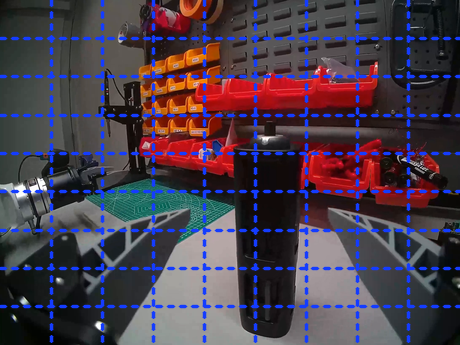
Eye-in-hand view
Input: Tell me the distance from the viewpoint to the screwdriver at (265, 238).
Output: approximately 17.1 centimeters
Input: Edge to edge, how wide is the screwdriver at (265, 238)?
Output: approximately 5.6 centimeters
